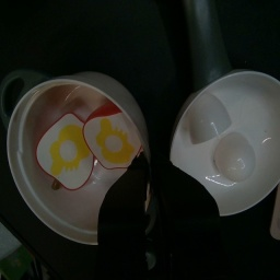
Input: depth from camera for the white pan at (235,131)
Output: 17.8 cm
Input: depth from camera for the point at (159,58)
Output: 16.9 cm
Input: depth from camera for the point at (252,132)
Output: 17.5 cm
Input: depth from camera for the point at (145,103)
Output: 18.2 cm
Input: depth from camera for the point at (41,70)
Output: 17.8 cm
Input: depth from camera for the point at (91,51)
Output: 17.0 cm
